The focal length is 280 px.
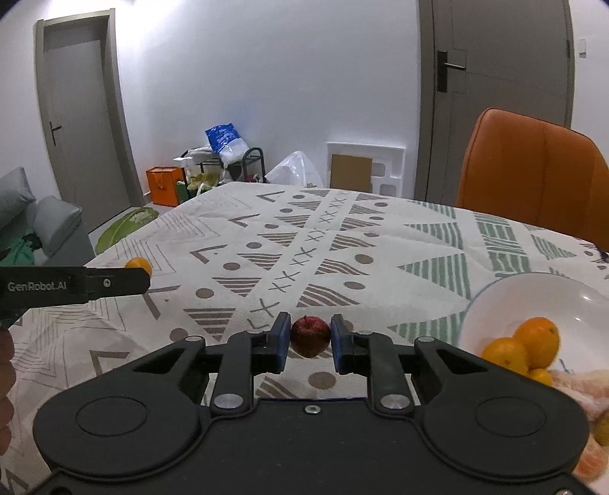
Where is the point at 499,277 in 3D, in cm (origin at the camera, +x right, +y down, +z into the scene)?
(19.1, 2.6, 24.5)

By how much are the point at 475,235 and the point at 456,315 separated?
0.488ft

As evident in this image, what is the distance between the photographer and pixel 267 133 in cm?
176.4

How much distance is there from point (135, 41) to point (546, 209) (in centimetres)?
309.4

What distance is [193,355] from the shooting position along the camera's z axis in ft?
0.25

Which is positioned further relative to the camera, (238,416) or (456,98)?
(456,98)

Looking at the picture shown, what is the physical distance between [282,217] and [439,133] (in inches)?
52.85

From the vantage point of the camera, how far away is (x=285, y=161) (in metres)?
1.60

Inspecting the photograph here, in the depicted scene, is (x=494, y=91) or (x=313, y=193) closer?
(x=313, y=193)

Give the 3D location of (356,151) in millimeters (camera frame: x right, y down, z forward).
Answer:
(250, -579, 1565)

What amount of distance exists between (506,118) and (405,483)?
70.7 cm

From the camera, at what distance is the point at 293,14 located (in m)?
1.25

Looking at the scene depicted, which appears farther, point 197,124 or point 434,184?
point 197,124

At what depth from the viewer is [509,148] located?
48.6cm

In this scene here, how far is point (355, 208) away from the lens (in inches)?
15.60

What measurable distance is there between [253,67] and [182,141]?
92.6 cm

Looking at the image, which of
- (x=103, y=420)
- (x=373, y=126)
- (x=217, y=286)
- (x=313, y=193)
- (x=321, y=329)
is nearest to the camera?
(x=103, y=420)

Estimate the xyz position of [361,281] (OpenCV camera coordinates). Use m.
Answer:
(0.044, 0.028, 0.257)

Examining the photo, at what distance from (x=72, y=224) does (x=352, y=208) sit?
1486 millimetres

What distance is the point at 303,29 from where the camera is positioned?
4.258 feet

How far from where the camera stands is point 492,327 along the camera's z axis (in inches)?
6.78

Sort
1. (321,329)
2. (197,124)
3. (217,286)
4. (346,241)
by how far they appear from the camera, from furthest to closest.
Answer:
(197,124) → (346,241) → (217,286) → (321,329)

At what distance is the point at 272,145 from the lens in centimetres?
179.2
